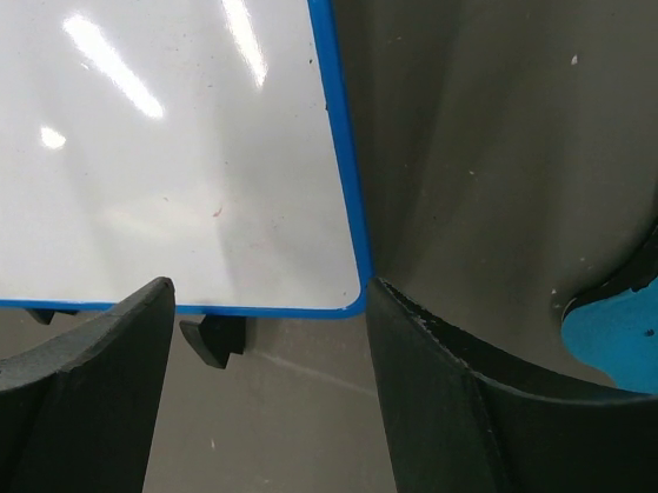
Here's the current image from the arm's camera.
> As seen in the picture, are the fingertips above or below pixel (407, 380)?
Above.
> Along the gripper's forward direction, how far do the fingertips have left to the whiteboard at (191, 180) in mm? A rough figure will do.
40 millimeters.
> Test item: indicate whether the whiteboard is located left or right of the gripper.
Left.
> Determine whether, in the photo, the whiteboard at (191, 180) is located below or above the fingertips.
Above.
